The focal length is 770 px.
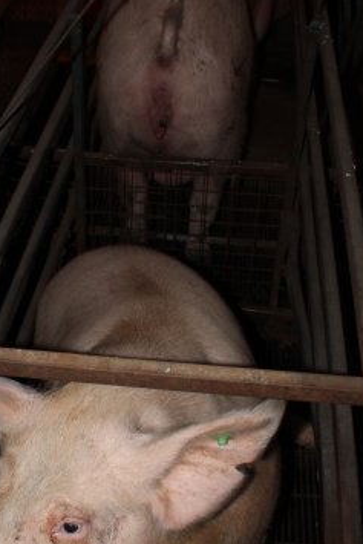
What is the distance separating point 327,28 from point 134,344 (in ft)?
4.39

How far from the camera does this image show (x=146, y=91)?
3.79 metres

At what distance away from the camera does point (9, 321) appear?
2.69 meters

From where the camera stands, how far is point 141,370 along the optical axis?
52.2 inches

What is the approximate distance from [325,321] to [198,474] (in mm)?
799

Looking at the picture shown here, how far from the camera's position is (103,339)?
7.56 feet

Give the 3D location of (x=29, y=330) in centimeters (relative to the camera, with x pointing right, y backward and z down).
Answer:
(-65, -329, 25)

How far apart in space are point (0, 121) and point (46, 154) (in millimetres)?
576

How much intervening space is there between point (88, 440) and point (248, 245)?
252cm

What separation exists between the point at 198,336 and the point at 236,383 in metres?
1.07

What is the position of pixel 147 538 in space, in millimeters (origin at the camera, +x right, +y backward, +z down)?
(-76, -1750, 594)

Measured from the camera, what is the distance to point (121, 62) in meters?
3.86

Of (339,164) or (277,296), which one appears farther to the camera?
(277,296)

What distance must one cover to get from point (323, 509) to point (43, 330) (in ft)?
3.98

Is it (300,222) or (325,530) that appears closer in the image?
(325,530)

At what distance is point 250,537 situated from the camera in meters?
2.21

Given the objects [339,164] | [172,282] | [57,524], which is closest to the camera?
[57,524]

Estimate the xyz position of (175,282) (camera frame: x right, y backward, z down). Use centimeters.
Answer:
(-2, -267, 4)

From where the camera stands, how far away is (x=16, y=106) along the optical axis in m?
2.11

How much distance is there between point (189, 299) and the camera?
259 centimetres

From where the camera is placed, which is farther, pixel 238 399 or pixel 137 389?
pixel 238 399

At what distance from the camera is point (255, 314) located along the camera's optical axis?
393 centimetres

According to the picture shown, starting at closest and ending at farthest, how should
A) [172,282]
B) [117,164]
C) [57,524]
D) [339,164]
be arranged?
[57,524], [339,164], [172,282], [117,164]
